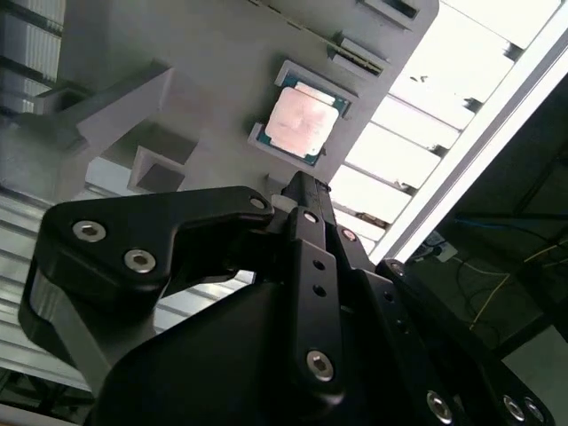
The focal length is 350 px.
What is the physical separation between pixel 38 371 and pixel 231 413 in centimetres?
54.8

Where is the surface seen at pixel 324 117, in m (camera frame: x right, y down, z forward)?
(0.029, -0.065, 0.244)

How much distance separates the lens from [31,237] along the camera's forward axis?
0.340m

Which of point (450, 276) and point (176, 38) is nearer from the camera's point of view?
point (176, 38)

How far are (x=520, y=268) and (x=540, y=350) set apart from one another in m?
0.455

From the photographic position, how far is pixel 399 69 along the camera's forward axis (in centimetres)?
23.9

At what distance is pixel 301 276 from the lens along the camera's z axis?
0.085 metres

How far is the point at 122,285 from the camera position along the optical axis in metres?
0.065

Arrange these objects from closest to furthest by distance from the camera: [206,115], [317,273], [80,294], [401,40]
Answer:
[80,294] → [317,273] → [401,40] → [206,115]

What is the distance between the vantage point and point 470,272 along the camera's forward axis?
1396 mm

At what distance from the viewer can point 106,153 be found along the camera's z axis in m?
0.287

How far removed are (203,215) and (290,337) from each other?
4.3 cm

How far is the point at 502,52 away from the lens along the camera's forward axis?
0.779 feet

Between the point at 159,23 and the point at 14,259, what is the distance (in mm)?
290

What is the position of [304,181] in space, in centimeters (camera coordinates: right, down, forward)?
(1.0, -1.3, 15.8)

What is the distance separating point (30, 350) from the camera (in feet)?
1.441

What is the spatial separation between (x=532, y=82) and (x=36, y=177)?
0.995 feet

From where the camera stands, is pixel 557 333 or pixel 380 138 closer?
pixel 380 138

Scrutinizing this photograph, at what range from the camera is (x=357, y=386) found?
7.1 centimetres

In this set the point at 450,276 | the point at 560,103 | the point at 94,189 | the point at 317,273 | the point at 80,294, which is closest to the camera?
the point at 80,294

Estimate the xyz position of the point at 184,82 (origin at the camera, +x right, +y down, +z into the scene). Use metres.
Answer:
(-0.070, -0.092, 0.250)

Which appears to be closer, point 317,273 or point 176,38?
point 317,273

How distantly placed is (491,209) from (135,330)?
135.7cm
